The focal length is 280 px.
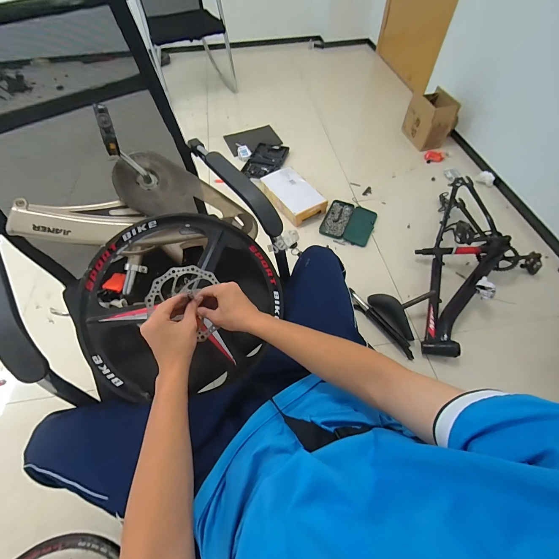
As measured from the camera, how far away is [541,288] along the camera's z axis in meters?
1.244

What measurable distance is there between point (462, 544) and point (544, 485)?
0.068 m

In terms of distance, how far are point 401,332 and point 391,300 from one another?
4.94 inches

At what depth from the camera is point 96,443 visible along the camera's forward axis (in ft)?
1.647

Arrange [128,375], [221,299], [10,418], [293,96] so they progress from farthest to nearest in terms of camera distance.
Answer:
[293,96] → [10,418] → [128,375] → [221,299]

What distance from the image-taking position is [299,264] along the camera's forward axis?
72.4 centimetres

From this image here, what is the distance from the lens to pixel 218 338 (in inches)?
24.14

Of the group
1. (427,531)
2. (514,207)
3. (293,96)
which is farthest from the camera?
(293,96)

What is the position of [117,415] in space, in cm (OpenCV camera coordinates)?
(-30.2, 25.3, 52.8)

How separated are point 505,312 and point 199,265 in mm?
1221

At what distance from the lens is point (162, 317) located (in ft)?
1.423

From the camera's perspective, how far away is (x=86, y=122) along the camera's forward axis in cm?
54.3

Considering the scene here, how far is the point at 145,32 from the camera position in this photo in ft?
5.698

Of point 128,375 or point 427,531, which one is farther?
point 128,375

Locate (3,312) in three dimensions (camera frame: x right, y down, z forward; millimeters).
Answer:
(-446, 54, 457)

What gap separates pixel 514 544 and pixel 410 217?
1457 mm

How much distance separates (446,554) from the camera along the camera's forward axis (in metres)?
0.198

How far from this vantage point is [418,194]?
5.034ft

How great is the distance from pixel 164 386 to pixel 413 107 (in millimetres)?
1958

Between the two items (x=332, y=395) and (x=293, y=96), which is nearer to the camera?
(x=332, y=395)

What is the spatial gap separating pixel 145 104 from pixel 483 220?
1.359 metres

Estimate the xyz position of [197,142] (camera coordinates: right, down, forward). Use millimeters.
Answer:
(-215, -360, 744)
